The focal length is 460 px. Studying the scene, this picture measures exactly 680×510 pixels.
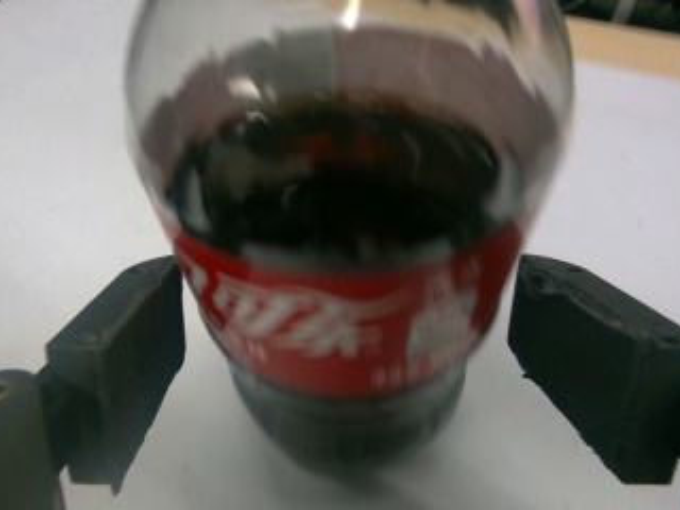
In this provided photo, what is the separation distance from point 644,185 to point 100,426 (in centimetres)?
21.6

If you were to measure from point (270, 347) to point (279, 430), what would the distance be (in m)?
0.06

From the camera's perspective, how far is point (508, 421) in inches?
5.40

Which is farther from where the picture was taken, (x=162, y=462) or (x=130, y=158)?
(x=130, y=158)

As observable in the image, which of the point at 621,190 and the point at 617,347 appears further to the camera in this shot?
the point at 621,190

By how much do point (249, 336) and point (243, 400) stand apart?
73 millimetres

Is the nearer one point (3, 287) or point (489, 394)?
point (489, 394)

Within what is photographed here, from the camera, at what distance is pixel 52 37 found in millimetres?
315

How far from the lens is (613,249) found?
0.584 feet

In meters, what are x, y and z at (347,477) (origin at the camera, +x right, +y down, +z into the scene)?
(0.002, 0.061, 0.128)

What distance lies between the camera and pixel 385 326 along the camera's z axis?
71 mm

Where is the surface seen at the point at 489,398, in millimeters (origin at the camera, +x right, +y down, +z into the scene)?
(45, 43, 142)

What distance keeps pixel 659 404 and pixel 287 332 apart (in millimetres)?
55

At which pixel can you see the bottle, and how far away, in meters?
(345, 319), 0.069 meters

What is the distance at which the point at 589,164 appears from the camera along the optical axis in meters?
0.21

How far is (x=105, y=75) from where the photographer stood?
27.9 centimetres

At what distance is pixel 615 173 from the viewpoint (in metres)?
0.20

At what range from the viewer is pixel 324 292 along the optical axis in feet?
0.22
